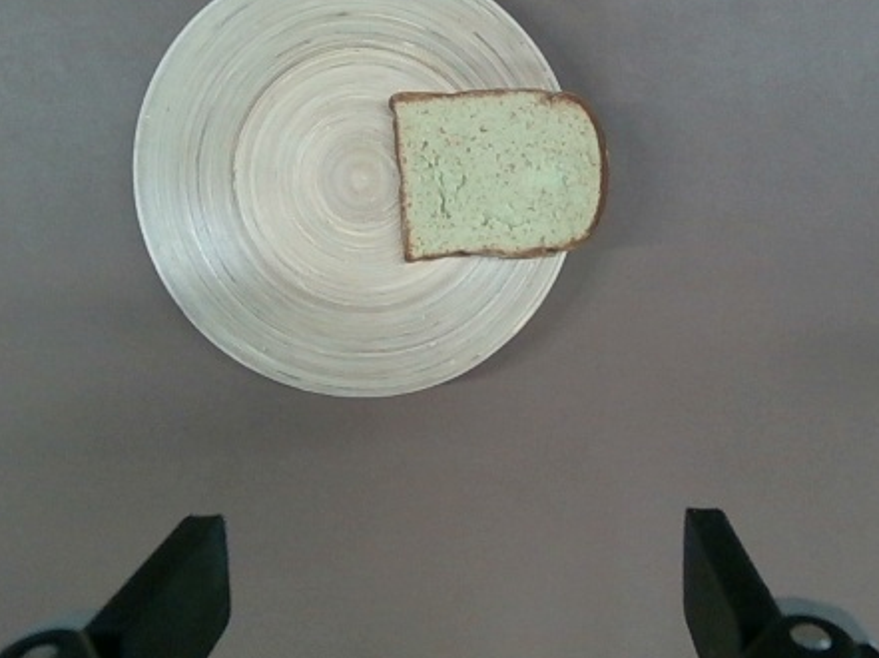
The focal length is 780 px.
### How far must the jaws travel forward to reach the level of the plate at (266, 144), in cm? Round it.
The plate at (266, 144): 39 centimeters.

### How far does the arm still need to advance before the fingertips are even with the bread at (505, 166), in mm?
The bread at (505, 166) is 353 millimeters ahead.

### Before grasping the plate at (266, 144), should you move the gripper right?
No

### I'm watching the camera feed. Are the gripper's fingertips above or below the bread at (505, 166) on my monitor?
The gripper's fingertips appear below the bread at (505, 166) in the shot.

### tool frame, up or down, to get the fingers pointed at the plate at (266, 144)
You'd move up.

